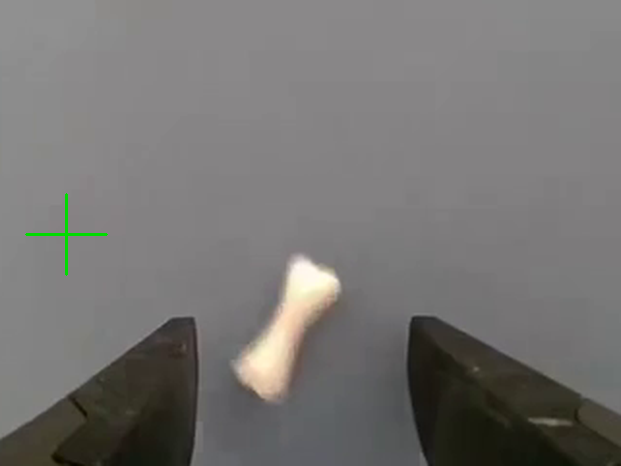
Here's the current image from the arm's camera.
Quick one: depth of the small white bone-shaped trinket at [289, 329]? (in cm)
11.8 centimetres
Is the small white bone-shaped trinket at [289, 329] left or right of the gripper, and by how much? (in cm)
Left 0.3 centimetres
